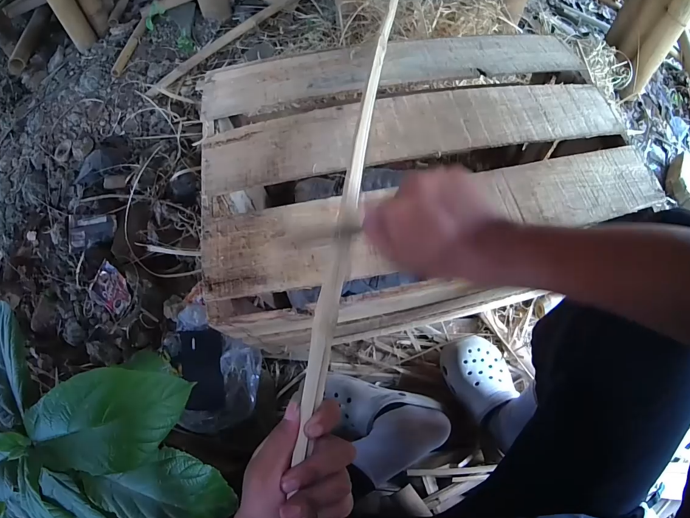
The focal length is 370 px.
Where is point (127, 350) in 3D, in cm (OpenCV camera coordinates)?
(-45.6, 20.4, 67.8)

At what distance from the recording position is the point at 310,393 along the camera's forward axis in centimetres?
26.5

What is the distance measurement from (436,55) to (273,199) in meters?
0.445

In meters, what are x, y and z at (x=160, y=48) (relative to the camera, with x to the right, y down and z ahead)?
(-0.583, -0.649, 0.932)

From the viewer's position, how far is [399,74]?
1.487 feet

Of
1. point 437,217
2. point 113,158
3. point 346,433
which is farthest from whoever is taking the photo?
point 113,158

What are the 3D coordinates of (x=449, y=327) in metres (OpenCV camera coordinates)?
(0.202, 0.135, 0.700)

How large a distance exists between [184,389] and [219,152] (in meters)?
0.292

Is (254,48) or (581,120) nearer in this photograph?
(581,120)

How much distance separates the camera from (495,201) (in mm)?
384

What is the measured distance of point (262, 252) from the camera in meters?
0.372

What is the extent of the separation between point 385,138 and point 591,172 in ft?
0.895

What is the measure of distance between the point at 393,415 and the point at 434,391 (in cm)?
11.5

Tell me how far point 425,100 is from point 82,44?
1228 millimetres

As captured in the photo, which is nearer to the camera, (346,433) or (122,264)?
(346,433)

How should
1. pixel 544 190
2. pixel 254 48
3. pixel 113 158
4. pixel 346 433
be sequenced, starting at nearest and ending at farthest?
1. pixel 544 190
2. pixel 346 433
3. pixel 113 158
4. pixel 254 48

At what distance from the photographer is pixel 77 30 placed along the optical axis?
0.838 metres

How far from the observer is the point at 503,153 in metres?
0.765

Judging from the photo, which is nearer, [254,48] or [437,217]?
[437,217]

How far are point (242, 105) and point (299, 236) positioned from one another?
206 millimetres

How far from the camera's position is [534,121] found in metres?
0.416

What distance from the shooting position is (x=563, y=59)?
45.4 cm

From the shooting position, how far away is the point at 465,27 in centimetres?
73.7
